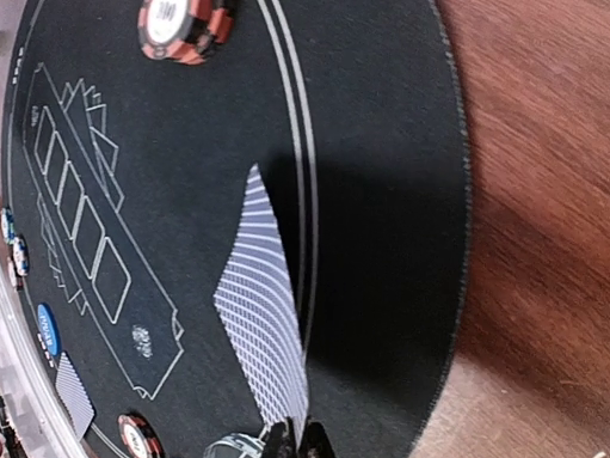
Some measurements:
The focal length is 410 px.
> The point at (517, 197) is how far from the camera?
approximately 9.0 cm
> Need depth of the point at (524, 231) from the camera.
approximately 9.0 cm
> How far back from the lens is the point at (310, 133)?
approximately 12.1 cm
